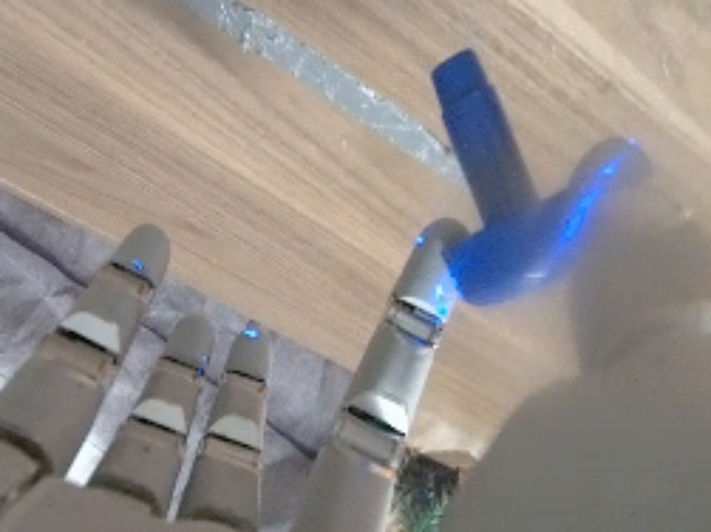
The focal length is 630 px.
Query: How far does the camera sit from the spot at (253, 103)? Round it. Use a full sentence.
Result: The range from the camera to the spot at (253, 103) is 30 cm.
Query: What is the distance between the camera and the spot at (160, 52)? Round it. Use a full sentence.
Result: The spot at (160, 52) has a depth from the camera of 29 cm.
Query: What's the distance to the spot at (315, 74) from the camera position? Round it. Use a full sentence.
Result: Measured from the camera, the spot at (315, 74) is 28 cm away.
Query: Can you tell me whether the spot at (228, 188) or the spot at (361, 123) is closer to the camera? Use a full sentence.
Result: Between the spot at (228, 188) and the spot at (361, 123), the one that comes first in depth is the spot at (361, 123).
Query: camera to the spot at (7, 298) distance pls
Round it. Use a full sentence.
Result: The z-distance from the camera to the spot at (7, 298) is 42 cm.
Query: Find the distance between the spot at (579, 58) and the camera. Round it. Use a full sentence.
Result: The spot at (579, 58) lies at roughly 24 cm from the camera.
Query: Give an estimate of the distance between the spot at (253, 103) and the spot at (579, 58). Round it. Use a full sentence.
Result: From the spot at (253, 103) to the spot at (579, 58) it is 14 cm.
